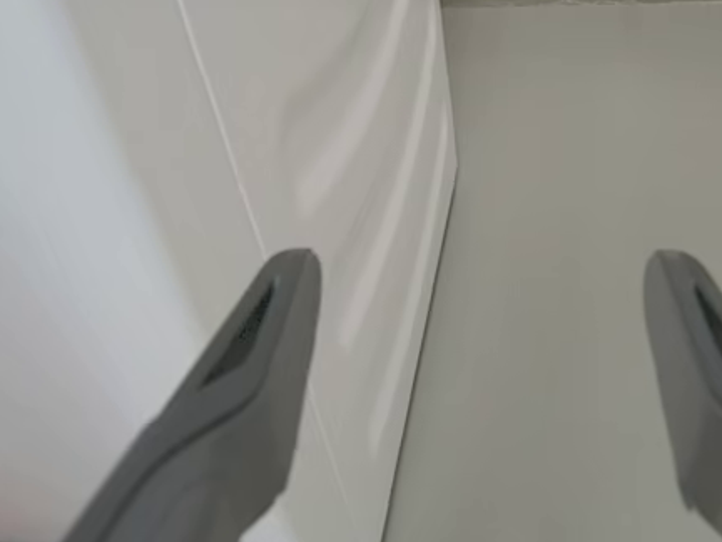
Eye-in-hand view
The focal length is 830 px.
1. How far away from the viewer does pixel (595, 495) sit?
50.3 cm
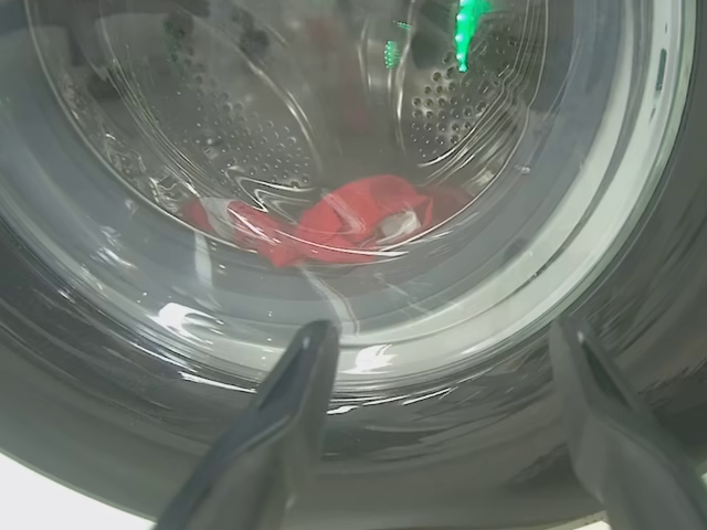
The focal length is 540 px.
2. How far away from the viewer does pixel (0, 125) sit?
28.4 cm
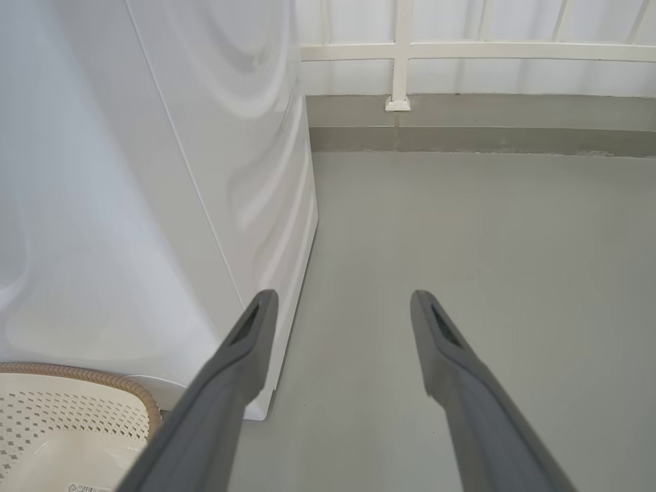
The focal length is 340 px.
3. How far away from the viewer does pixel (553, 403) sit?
40.6 cm
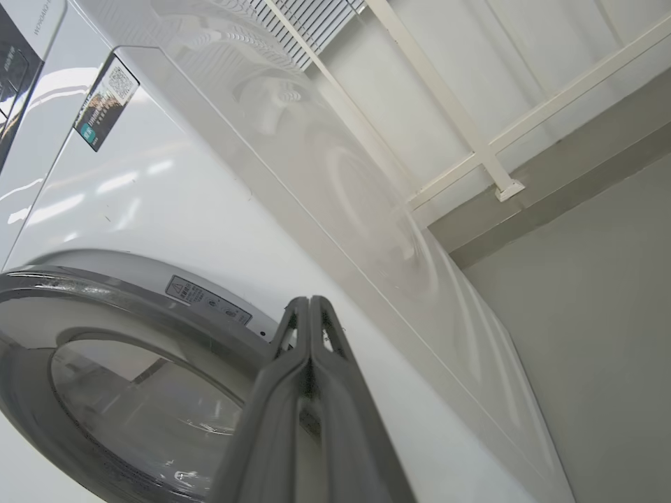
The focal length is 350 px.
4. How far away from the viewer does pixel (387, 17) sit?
84.8 cm
